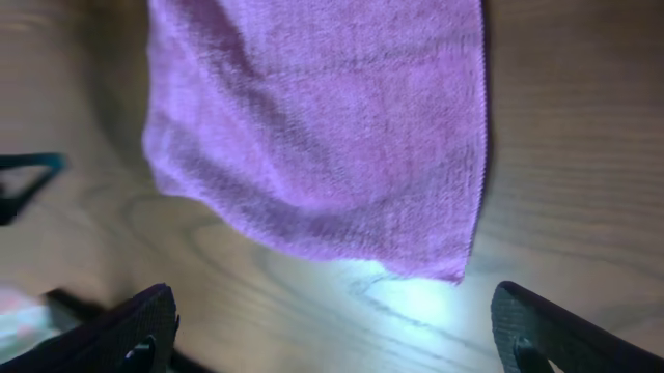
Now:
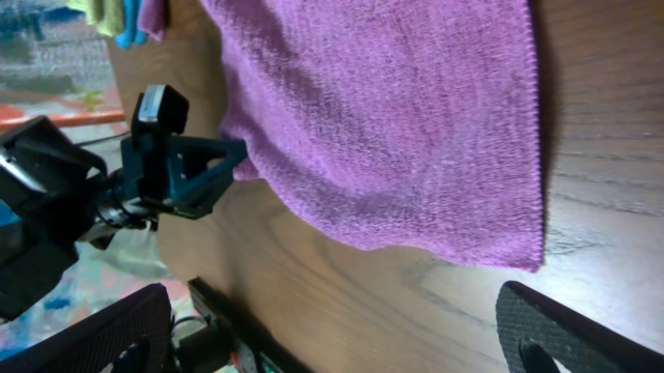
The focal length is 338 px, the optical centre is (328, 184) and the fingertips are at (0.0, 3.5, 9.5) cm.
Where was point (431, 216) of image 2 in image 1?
[395, 245]
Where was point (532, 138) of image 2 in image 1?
[478, 195]
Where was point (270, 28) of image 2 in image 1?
[232, 42]
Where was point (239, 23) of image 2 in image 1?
[197, 29]
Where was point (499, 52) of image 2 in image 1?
[459, 128]
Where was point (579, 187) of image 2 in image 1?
[501, 230]
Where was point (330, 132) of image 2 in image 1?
[295, 159]
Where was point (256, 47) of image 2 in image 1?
[217, 59]
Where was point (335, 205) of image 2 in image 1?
[288, 223]
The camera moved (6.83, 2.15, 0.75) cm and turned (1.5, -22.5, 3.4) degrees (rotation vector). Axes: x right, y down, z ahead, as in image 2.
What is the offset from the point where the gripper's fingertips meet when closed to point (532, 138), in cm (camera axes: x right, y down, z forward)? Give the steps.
Same point in image 1: (478, 195)
Lens distortion: small
Corrected for the turn = (478, 195) rotated by (-1.5, 22.5, -3.4) degrees = (684, 192)
Shift in x = 684 − 532 = 152 px
Pixels from centre = 684 − 328 = 356 px
Depth = (focal length × move right − pixels from centre × move ahead) ÷ shift = (338 × 6.83 − 356 × 0.75) ÷ 152 = (2308.54 − 267) ÷ 152 = 2041.54 ÷ 152 = 13.4 cm
Right of the camera = (x − centre x) × depth ÷ focal length = (532 − 328) × 13.4 ÷ 338 = 8.1 cm
Down from the camera = (y − centre y) × depth ÷ focal length = (138 − 184) × 13.4 ÷ 338 = -1.8 cm
From the fingertips = (right, down, depth) − fingertips = (8.1, -1.8, 13.4) − (0.0, 3.5, 9.5) = (8.1, -5.3, 3.9) cm
Would the fingertips close on that exact spot? no
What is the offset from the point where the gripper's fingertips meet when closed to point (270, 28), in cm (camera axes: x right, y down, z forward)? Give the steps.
Same point in image 1: (232, 42)
Lens distortion: small
Corrected for the turn = (232, 42) rotated by (-1.5, 22.5, -3.4) degrees = (360, 59)
Shift in x = 360 − 270 = 90 px
Pixels from centre = 360 − 328 = 32 px
Depth = (focal length × move right − pixels from centre × move ahead) ÷ shift = (338 × 6.83 − 32 × 0.75) ÷ 90 = (2308.54 − 24) ÷ 90 = 2284.54 ÷ 90 = 25.4 cm
Right of the camera ≈ -4.4 cm
Down from the camera ≈ -11.9 cm
From the fingertips = (right, down, depth) − fingertips = (-4.4, -11.9, 25.4) − (0.0, 3.5, 9.5) = (-4.4, -15.4, 15.9) cm
Would the fingertips close on that exact spot? no
